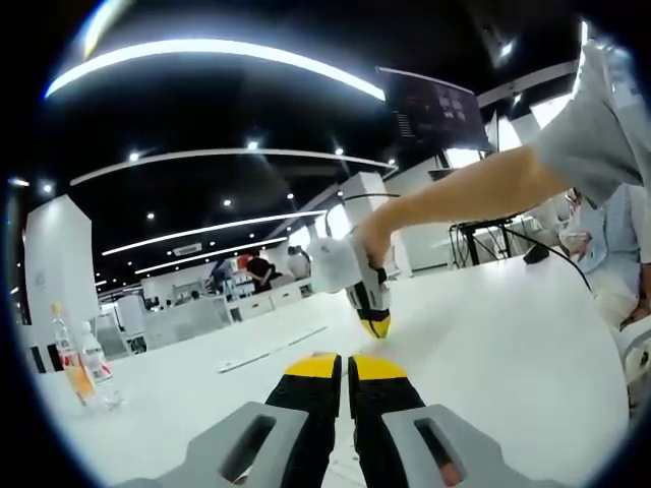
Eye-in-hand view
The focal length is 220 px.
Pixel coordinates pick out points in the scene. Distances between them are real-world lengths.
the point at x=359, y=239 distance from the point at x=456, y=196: 155 millimetres
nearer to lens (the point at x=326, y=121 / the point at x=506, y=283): The point at x=506, y=283
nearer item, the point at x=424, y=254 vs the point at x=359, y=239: The point at x=359, y=239
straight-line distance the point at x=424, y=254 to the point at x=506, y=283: 4319 millimetres
